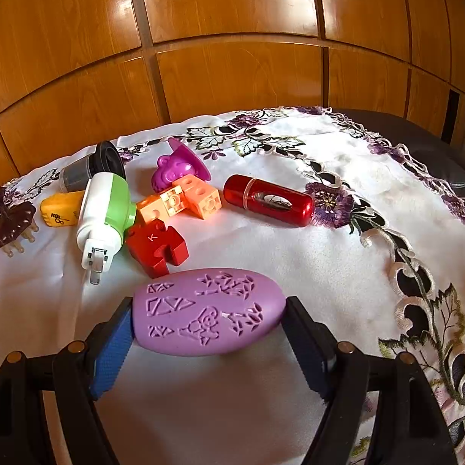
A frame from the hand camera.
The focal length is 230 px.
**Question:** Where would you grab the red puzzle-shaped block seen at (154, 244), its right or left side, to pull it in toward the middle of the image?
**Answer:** right

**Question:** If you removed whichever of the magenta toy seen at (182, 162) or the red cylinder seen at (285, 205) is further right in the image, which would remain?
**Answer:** the magenta toy

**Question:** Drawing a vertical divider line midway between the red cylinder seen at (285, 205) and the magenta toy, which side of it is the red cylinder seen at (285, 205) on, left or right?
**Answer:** right

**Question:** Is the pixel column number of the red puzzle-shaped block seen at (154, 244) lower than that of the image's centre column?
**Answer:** yes

